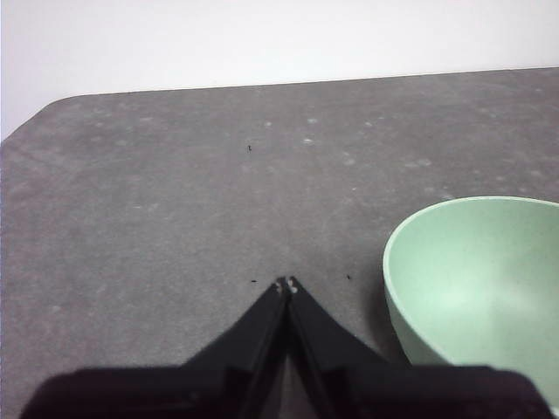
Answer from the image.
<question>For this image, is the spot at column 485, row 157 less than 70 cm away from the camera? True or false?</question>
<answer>True.</answer>
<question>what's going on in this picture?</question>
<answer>a pale green bowl sits at the right of a speckled dark grey surface, with a black gripper at the bottom and a plain pale background behind.</answer>
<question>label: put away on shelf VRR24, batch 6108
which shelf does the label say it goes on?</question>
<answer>shelf VRR24</answer>
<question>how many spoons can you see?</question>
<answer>zero</answer>
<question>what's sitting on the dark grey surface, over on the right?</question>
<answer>bowl</answer>
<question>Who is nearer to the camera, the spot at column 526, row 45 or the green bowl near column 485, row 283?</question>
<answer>The green bowl near column 485, row 283 is nearer the lens.</answer>
